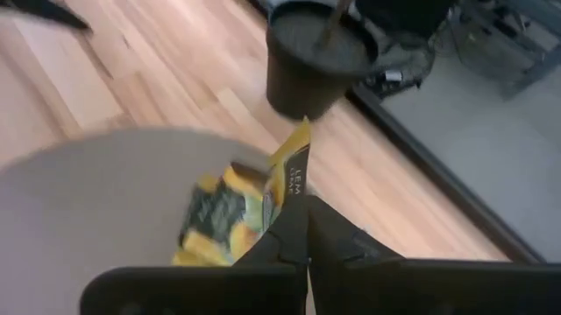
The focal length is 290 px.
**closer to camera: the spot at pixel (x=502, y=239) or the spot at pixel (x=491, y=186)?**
Looking at the spot at pixel (x=502, y=239) and the spot at pixel (x=491, y=186), what sits nearer the lens is the spot at pixel (x=502, y=239).

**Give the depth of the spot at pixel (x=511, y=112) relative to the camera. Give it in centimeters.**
The estimated depth of the spot at pixel (x=511, y=112) from the camera is 208.1 cm.

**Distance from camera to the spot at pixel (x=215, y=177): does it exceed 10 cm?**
yes

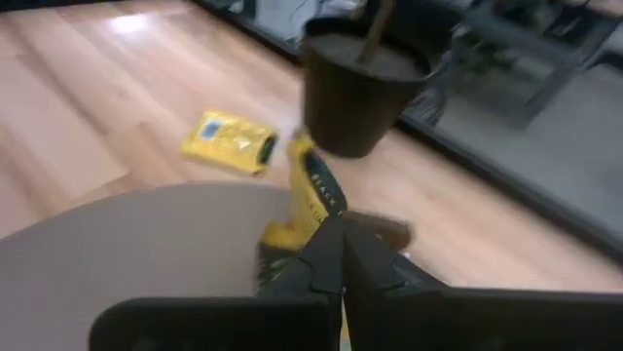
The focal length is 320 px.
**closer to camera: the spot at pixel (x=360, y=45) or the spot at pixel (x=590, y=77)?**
Looking at the spot at pixel (x=360, y=45) and the spot at pixel (x=590, y=77), what sits nearer the lens is the spot at pixel (x=360, y=45).

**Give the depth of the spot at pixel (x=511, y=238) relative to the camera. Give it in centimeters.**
The estimated depth of the spot at pixel (x=511, y=238) from the camera is 28.9 cm.

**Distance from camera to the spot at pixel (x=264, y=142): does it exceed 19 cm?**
yes

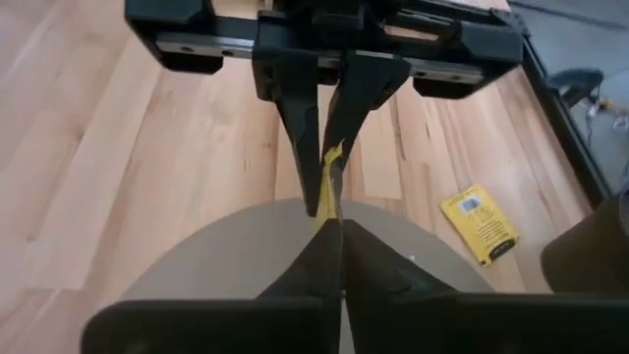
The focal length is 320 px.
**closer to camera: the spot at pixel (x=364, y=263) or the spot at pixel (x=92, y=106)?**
Looking at the spot at pixel (x=364, y=263) and the spot at pixel (x=92, y=106), what sits nearer the lens is the spot at pixel (x=364, y=263).

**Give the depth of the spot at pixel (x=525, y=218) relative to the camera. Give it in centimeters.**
The estimated depth of the spot at pixel (x=525, y=218) from the camera is 36.0 cm.

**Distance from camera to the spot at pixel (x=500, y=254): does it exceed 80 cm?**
no

